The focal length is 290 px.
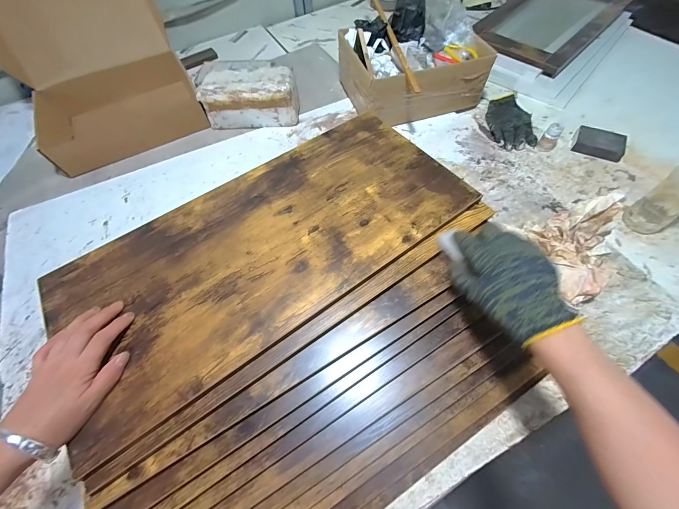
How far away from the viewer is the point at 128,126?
76.3 cm

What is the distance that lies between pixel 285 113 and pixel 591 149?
727 millimetres

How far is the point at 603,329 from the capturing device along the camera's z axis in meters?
0.470

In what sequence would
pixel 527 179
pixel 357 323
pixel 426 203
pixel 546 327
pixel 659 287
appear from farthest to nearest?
pixel 527 179 > pixel 659 287 > pixel 426 203 > pixel 357 323 > pixel 546 327

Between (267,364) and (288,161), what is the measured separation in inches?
12.82

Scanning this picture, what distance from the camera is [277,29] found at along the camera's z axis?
103.8cm

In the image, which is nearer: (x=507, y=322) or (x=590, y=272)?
(x=507, y=322)

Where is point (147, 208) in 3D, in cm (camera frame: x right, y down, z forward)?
(-44.2, -10.5, 66.4)

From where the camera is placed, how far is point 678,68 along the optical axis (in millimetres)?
862

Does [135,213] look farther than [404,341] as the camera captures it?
Yes

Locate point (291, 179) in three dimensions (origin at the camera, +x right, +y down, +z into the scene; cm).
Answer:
(-7.8, -12.2, 47.0)

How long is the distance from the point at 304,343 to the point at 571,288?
1.409ft

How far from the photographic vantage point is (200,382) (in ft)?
1.053

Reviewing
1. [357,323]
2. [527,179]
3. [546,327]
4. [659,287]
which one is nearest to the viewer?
[546,327]

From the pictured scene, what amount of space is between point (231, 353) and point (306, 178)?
28.5cm

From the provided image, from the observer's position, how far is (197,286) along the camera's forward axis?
38.2 centimetres

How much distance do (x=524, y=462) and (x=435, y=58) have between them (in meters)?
1.396

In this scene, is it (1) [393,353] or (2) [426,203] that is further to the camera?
(2) [426,203]

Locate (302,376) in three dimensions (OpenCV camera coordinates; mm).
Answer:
(-44, 145, 342)

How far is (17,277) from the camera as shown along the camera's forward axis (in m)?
0.580

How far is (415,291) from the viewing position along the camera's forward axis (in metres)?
0.387

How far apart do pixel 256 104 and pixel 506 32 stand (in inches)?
31.76

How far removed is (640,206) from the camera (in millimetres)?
558
